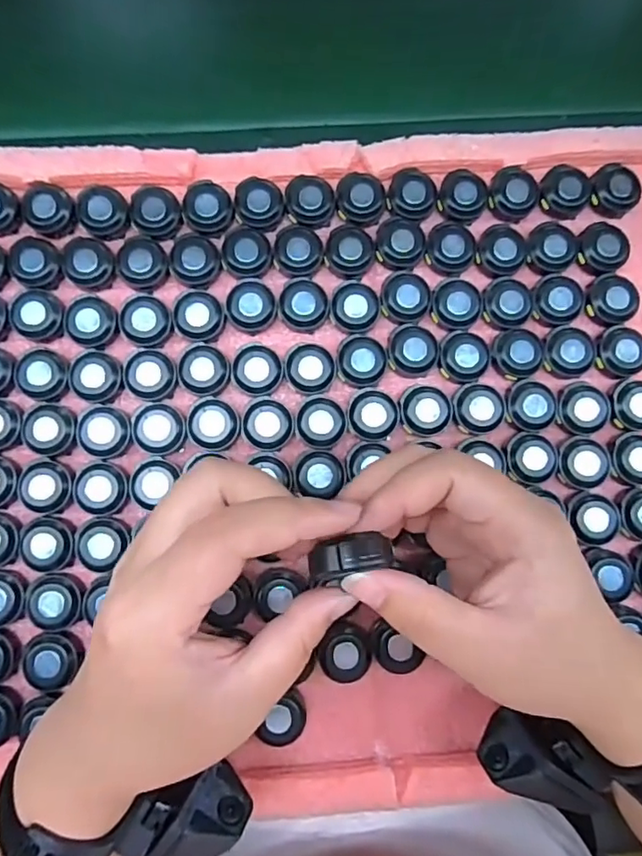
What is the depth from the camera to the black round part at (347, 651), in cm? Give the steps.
Edge pixels: (344, 619), (344, 684)
Physical size across the view ~ 3.5 cm
Size in the image = 684 - 619 = 65 px
Focal length ~ 540 px
Depth = focal length * physical size / size in the image = 540 * 3.5 / 65 = 29.1 cm
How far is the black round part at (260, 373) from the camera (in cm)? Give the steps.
Edge pixels: (256, 345), (256, 395)
Physical size across the view ~ 2.9 cm
Size in the image = 395 - 345 = 50 px
Depth = focal length * physical size / size in the image = 540 * 2.9 / 50 = 31.3 cm
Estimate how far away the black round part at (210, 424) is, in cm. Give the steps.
Edge pixels: (187, 424), (239, 424)
Physical size across the view ~ 3.0 cm
Size in the image = 239 - 187 = 52 px
Depth = focal length * physical size / size in the image = 540 * 3.0 / 52 = 31.2 cm
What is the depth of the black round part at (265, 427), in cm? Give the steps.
Edge pixels: (267, 399), (268, 450)
Physical size across the view ~ 2.9 cm
Size in the image = sqrt((268 - 267)**2 + (450 - 399)**2) = 51 px
Depth = focal length * physical size / size in the image = 540 * 2.9 / 51 = 30.7 cm
